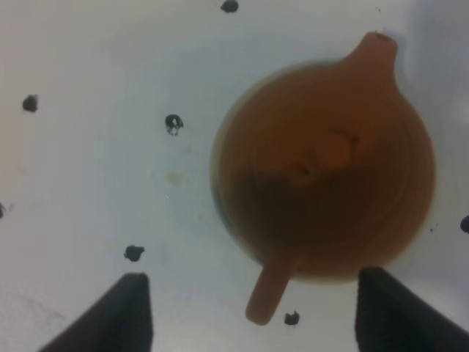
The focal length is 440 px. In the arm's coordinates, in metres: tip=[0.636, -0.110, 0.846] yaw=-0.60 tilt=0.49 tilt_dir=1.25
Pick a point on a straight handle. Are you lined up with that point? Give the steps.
Straight handle: pixel (268, 294)
Going straight down, the gripper lands at: (264, 268)
Gap right in the picture ≈ 0.001 m
Gap up in the picture ≈ -0.009 m
Picture right, in the arm's axes = (cos(yaw), sin(yaw)) = (cos(-0.60), sin(-0.60)) = (0.825, -0.565)
Picture up, in the arm's axes = (-sin(yaw), cos(yaw)) = (0.565, 0.825)
Move = gap right · picture right + gap up · picture up = 0.001 · (0.825, -0.565) + (-0.009) · (0.565, 0.825) = (-0.004, -0.008) m
Goal = tip + move = (0.636, -0.110) + (-0.004, -0.008) = (0.632, -0.118) m
Distance to move = √((-0.004)² + (-0.008)²) = 0.009 m
Lined up (within 0.02 m)? 0.009 < 0.02, so yes
